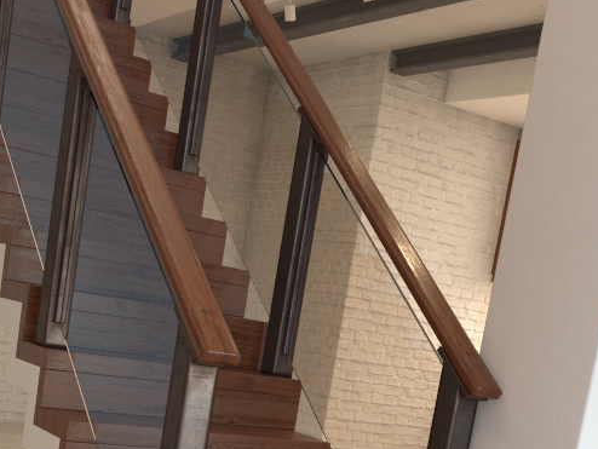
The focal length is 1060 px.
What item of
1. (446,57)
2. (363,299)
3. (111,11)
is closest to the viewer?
(363,299)

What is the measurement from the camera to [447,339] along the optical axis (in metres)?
3.16

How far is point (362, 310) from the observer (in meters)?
3.61

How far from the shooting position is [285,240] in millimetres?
4022

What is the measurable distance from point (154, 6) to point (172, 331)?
9.73ft

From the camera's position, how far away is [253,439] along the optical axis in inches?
139

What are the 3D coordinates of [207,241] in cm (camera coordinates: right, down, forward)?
(-38, 7, 455)

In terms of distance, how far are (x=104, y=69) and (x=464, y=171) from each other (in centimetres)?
509

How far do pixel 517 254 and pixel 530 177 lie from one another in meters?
0.22

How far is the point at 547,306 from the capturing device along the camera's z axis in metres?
3.00

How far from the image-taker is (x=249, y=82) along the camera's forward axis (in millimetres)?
4524

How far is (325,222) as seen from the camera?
12.8ft

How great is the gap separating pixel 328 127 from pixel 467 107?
4273 millimetres

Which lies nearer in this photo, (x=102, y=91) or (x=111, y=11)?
(x=102, y=91)

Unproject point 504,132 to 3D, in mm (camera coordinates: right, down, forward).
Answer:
(1546, -662, 8395)

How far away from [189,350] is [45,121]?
1507 mm

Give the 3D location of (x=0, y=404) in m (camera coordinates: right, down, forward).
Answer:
(-2.25, 1.32, 7.83)

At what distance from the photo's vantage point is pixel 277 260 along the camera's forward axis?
411cm

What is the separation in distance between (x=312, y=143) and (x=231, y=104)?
727 millimetres

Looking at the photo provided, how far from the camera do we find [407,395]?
3327 mm

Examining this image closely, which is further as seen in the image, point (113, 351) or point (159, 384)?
point (113, 351)

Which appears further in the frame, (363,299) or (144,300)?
(363,299)

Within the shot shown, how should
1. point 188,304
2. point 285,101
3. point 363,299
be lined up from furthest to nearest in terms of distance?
point 285,101 > point 363,299 > point 188,304
